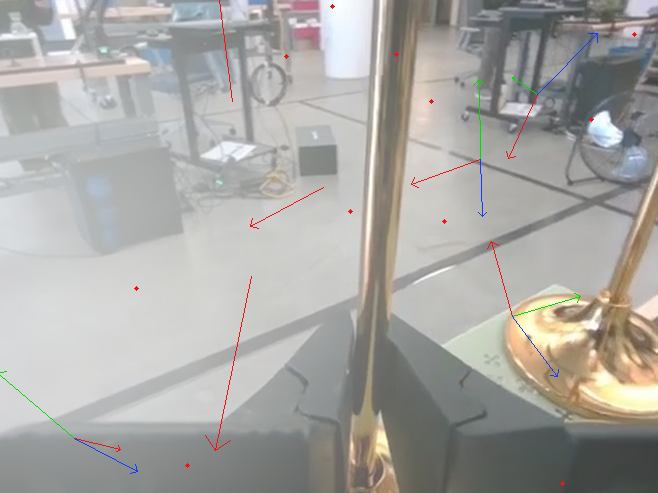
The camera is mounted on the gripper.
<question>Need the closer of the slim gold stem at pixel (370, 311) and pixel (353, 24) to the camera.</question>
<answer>The slim gold stem at pixel (370, 311)</answer>
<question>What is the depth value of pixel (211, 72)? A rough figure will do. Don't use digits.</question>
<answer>Three hundred forty-four centimetres</answer>
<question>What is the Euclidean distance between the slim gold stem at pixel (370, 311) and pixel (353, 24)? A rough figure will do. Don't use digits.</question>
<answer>Five hundred eighty-three centimetres</answer>
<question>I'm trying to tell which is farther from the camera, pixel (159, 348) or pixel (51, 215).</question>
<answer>Pixel (51, 215)</answer>
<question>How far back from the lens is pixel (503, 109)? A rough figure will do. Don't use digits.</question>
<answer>Four hundred eight centimetres</answer>
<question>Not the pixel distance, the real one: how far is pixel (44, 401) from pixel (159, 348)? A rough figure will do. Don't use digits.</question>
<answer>Thirty-nine centimetres</answer>
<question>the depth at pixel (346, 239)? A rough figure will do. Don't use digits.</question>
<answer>Two hundred thirty-five centimetres</answer>
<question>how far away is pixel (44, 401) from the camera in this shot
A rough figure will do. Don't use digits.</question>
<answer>One hundred forty-four centimetres</answer>
